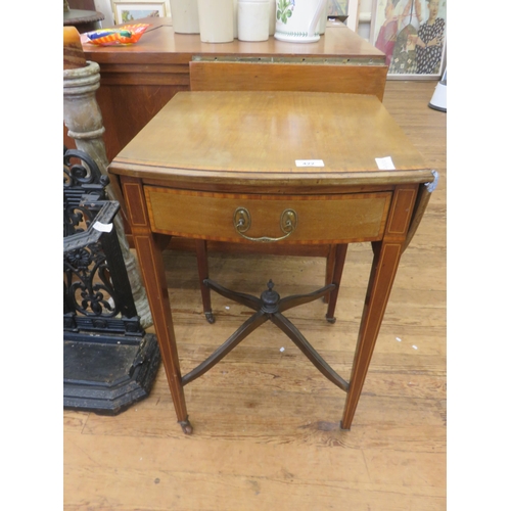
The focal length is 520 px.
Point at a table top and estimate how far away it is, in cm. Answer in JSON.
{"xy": [273, 141], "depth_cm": 99.4}
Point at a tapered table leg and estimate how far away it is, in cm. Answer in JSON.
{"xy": [155, 294], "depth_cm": 108.9}
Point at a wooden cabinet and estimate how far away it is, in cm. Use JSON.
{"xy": [184, 54], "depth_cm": 129.0}
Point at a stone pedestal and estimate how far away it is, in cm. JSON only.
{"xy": [94, 147], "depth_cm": 136.0}
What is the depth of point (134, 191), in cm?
96.0
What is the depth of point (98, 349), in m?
1.465
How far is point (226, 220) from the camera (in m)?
0.965
